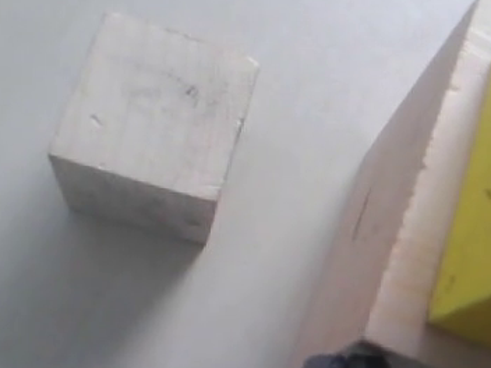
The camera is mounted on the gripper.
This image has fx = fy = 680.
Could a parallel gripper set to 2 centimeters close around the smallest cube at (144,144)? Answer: No.
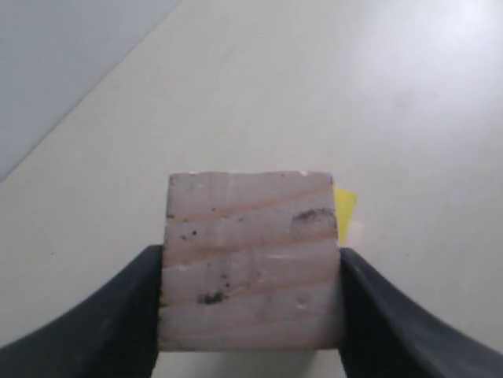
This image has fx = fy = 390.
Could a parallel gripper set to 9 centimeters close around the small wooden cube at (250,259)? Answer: Yes.
